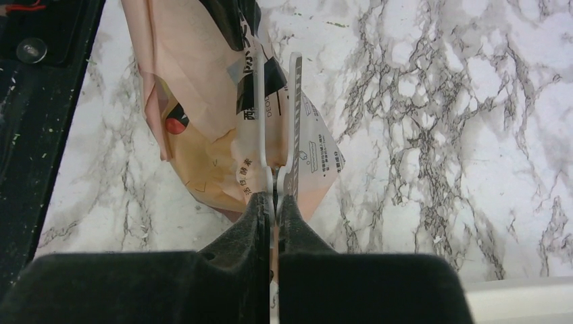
Estimate depth: pixel (212,53). Give it in centimetres. Round it. -> 19 cm
camera distance: pixel (404,198) less than pixel (286,158)? -> no
the depth at pixel (30,16)? Give it in centimetres. Round it. -> 32 cm
Estimate depth: pixel (76,37). Give it in centimetres. Round it. -> 32 cm
Not the pixel distance, the real one: how far is pixel (404,198) from pixel (524,56)? Give it in centimetres. Round it. -> 24 cm
